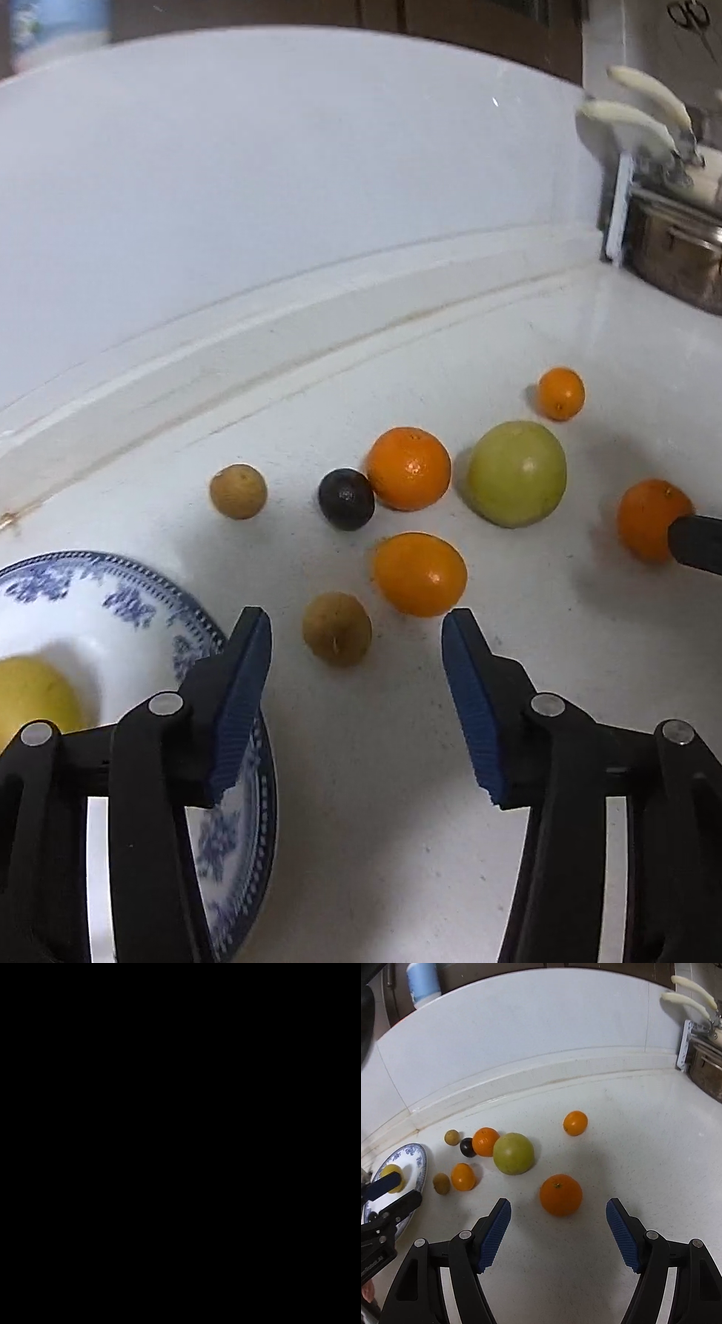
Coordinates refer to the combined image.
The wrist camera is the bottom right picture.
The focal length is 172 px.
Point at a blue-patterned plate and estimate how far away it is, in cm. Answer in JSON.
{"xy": [417, 1162], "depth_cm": 22.1}
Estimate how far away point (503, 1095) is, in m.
0.321
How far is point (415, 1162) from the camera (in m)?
0.223
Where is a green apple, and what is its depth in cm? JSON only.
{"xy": [513, 1154], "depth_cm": 17.6}
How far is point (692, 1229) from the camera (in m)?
0.132
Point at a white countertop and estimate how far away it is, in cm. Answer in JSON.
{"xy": [653, 1157], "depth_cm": 19.9}
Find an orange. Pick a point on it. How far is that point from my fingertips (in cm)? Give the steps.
Where the fingertips would meet: at (560, 1201), depth ≈ 12.9 cm
Orange: at (560, 1195), depth ≈ 14.7 cm
Ahead = object depth - fingertip depth = 14.7 - 12.9 = 1.8 cm
Right of the fingertips ≈ 0.1 cm
Down from the fingertips ≈ -0.1 cm
Straight-line distance = sqrt(ahead^2 + right^2 + down^2) = sqrt(1.8^2 + 0.1^2 + (-0.1)^2) = 1.8 cm
